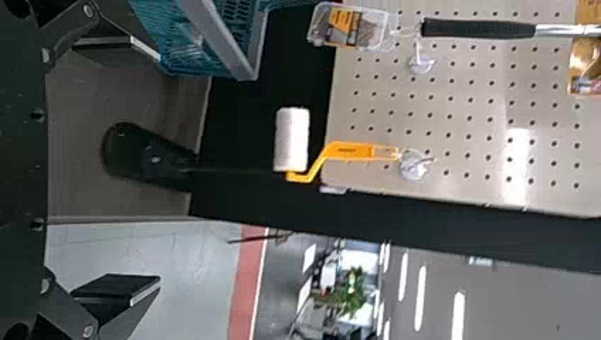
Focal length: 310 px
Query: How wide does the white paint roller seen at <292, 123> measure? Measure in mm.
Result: Close to 44 millimeters.
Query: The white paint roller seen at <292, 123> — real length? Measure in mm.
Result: It's 80 millimeters long.
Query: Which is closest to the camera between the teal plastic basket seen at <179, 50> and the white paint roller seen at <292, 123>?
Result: The white paint roller is nearer.
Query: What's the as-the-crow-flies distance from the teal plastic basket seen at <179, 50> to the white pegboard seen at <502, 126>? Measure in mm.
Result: It's about 496 millimeters.
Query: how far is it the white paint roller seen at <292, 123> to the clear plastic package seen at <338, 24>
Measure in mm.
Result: Around 156 millimeters.
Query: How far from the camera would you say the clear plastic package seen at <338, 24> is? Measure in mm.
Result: The depth is 421 millimeters.
